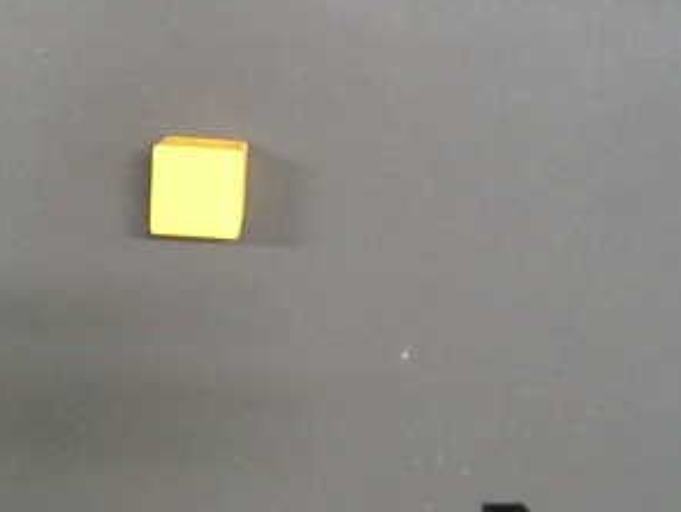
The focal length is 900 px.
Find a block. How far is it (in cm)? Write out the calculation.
Position in the image: (198, 174)
Edge pixels: (195, 238), (201, 138)
Apparent size = sqrt((201 - 195)^2 + (238 - 138)^2) = 100 px
Actual size ≈ 5.5 cm
Distance from the camera = focal length * actual size / apparent size = 900 * 5.5 / 100 = 49.5 cm
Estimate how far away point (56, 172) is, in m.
0.537
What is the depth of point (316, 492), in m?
0.571
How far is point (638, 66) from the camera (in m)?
0.523
